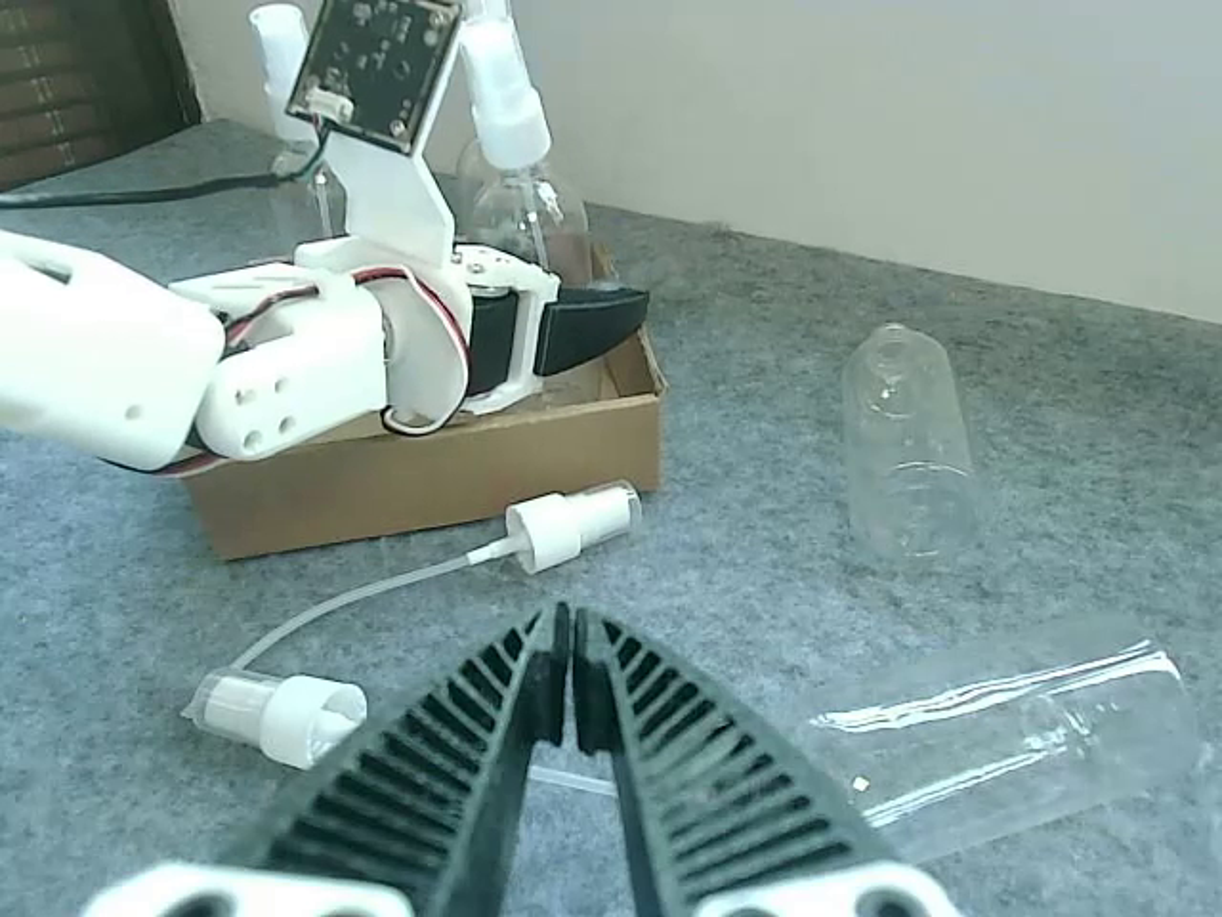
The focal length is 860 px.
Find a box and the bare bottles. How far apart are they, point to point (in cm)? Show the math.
Box: pixel (440, 478), depth ≈ 28.0 cm
Bare bottles: pixel (907, 449), depth ≈ 31.6 cm
Difference in the image plane ≈ 16.4 cm
Depth difference = 31.6 - 28.0 = 3.6 cm
Straight-line distance = sqrt(difference in the image plane^2 + depth difference^2) = sqrt(16.4^2 + 3.6^2) = 16.8 cm
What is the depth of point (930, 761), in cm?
22.0
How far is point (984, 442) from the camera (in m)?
0.323
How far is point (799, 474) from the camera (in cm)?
31.2
